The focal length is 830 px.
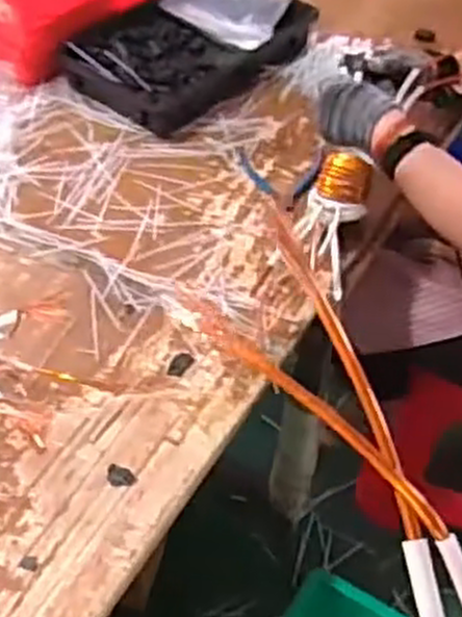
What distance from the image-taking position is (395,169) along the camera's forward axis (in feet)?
3.402

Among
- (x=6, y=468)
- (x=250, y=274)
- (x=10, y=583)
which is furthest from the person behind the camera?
(x=250, y=274)

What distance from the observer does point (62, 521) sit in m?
0.823

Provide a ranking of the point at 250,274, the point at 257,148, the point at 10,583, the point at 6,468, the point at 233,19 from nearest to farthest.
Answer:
1. the point at 10,583
2. the point at 6,468
3. the point at 250,274
4. the point at 257,148
5. the point at 233,19

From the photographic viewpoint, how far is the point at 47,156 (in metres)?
1.189

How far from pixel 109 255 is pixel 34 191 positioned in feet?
0.543

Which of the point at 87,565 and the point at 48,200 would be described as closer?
the point at 87,565

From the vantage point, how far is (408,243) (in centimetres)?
126.4

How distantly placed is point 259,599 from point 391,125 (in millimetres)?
847

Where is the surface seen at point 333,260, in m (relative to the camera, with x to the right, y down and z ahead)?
(0.124, -0.059, 1.046)

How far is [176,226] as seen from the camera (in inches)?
43.59

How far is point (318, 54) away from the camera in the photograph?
1355 mm

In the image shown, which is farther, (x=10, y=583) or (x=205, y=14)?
(x=205, y=14)

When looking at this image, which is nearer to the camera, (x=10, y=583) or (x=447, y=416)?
(x=10, y=583)

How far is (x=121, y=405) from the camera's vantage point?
914 millimetres

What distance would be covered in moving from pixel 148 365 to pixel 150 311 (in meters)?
0.085

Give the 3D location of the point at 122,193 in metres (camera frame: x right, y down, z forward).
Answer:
(-0.152, -0.160, 1.143)

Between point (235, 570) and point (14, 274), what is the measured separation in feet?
2.392

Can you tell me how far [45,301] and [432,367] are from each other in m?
0.679

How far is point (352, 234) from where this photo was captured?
1069 mm

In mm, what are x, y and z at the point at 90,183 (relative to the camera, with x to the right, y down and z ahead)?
(-199, -175, 1156)

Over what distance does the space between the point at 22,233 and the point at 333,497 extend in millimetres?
885

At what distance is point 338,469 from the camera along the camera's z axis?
165.3 cm
